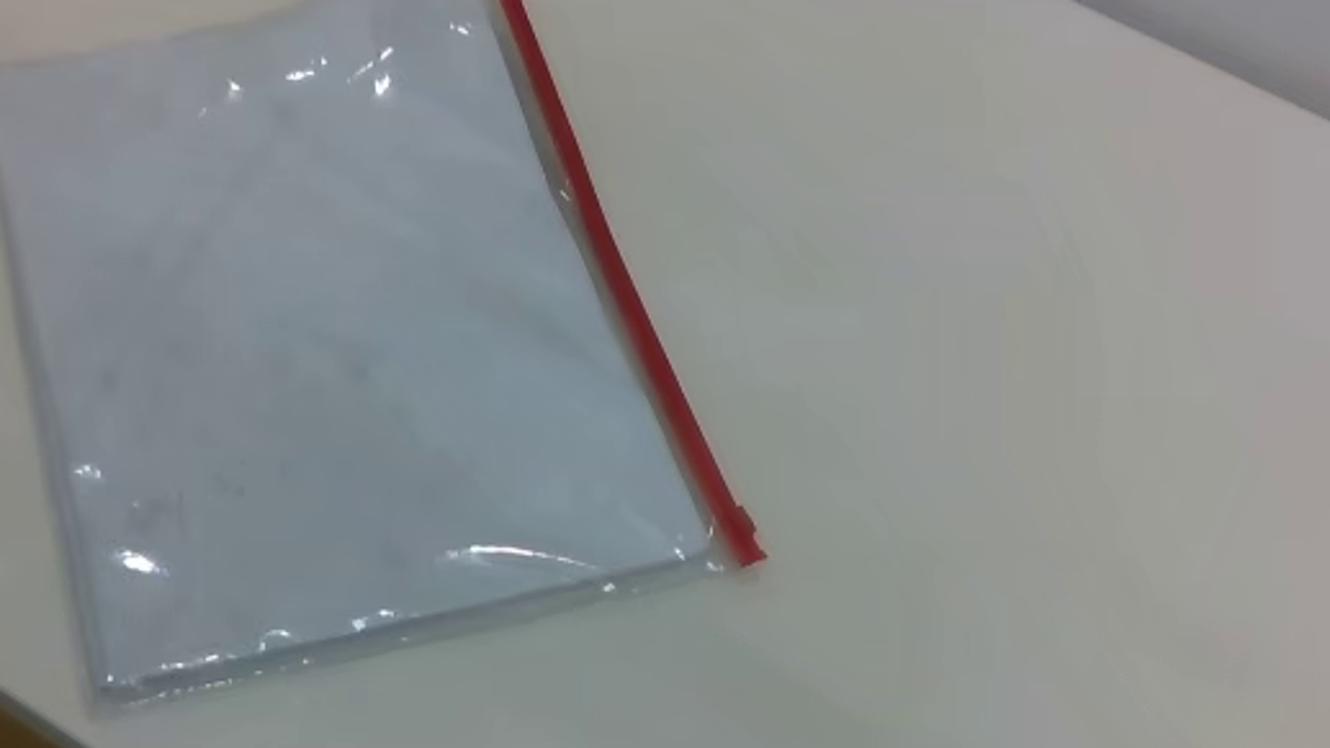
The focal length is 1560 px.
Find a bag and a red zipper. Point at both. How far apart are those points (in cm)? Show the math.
Bag: at (330, 350), depth ≈ 60.2 cm
Red zipper: at (639, 325), depth ≈ 61.9 cm
Offset across the image ≈ 12.1 cm
Depth offset = 61.9 - 60.2 = 1.7 cm
Total distance = sqrt(offset across the image^2 + depth offset^2) = sqrt(12.1^2 + 1.7^2) = 12.2 cm
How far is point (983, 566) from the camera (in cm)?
57.1
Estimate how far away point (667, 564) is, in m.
0.562
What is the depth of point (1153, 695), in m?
0.547
